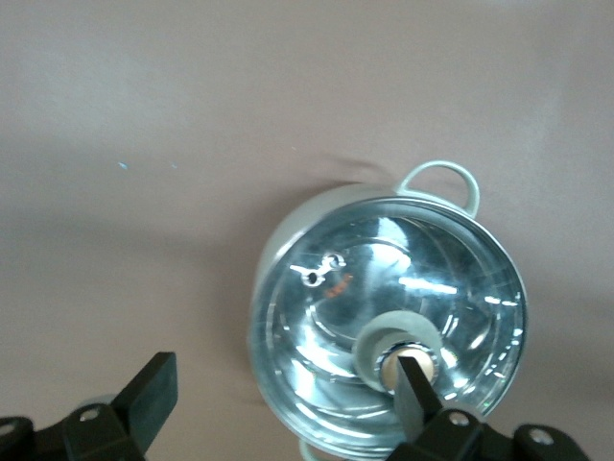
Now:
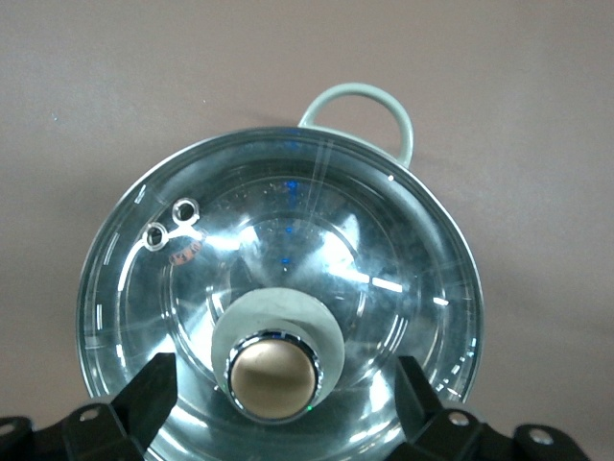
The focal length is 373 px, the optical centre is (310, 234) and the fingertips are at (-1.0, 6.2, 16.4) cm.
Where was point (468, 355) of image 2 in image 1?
[513, 344]
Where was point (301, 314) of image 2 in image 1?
[416, 327]
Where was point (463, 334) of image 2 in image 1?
[511, 329]
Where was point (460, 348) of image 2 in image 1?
[508, 339]
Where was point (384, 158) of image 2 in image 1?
[459, 214]
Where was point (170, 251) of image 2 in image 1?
[323, 287]
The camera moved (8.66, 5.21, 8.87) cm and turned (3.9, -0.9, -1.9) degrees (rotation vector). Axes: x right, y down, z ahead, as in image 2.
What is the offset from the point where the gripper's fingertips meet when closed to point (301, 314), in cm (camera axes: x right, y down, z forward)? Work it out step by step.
Match in image 1: (416, 327)
Lens distortion: small
With the camera's turn undone = (416, 327) rotated by (-3.9, 0.9, 1.9) degrees = (421, 359)
Parallax in x = 421 - 301 = 120 px
Pixels from centre = 421 - 310 = 111 px
Depth = (focal length * move right - pixels from centre * move ahead) / parallax = (373 * 8.66 - 111 * 8.87) / 120 = (3230.18 - 984.57) / 120 = 2245.61 / 120 = 18.7 cm
Right of the camera = (x - centre x) * depth / focal length = (301 - 310) * 18.7 / 373 = -0.5 cm
Down from the camera = (y - centre y) * depth / focal length = (314 - 234) * 18.7 / 373 = 4.0 cm
From the fingertips = (right, down, depth) - fingertips = (-0.5, 4.0, 18.7) - (-1.0, 6.2, 16.4) = (0.5, -2.2, 2.3) cm
Would the fingertips close on that exact spot? no
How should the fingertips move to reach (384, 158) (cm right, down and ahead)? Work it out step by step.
Match in image 1: (459, 214)
Lens distortion: small
With the camera's turn undone = (459, 214) rotated by (-3.9, 0.9, 1.9) degrees = (466, 244)
Parallax in y = 244 - 158 = 86 px
Pixels from centre = 244 - 234 = 10 px
Depth = (focal length * move down - pixels from centre * move ahead) / parallax = (373 * 5.21 - 10 * 8.87) / 86 = (1943.33 - 88.7) / 86 = 1854.63 / 86 = 21.6 cm
Right of the camera = (x - centre x) * depth / focal length = (384 - 310) * 21.6 / 373 = 4.3 cm
Down from the camera = (y - centre y) * depth / focal length = (158 - 234) * 21.6 / 373 = -4.4 cm
From the fingertips = (right, down, depth) - fingertips = (4.3, -4.4, 21.6) - (-1.0, 6.2, 16.4) = (5.3, -10.6, 5.2) cm
Would the fingertips close on that exact spot? no
